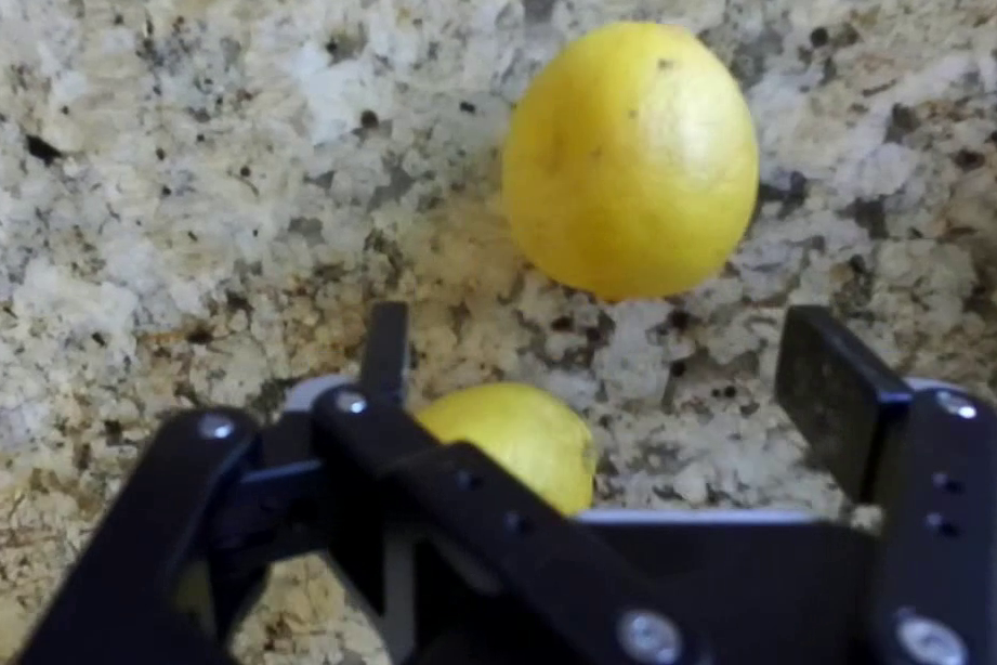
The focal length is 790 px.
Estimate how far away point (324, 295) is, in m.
0.237
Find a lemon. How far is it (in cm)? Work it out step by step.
Location: (628, 181)
Endpoints: (631, 23), (631, 297)
Apparent size = 297 - 23 = 274 px
True size: about 5.9 cm
Distance = focal length * true size / apparent size = 790 * 5.9 / 274 = 17.0 cm
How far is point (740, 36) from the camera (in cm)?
20.3
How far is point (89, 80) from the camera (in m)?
0.222
